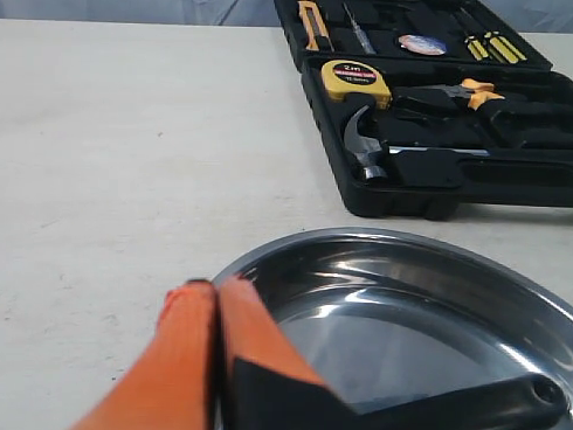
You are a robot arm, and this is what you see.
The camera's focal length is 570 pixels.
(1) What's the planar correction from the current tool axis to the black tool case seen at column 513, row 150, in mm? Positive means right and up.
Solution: [242, -75]
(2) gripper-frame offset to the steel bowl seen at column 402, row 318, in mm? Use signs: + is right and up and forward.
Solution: [110, -125, 182]
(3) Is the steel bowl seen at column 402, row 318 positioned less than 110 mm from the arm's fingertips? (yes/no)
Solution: no
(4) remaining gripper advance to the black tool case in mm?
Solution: 340
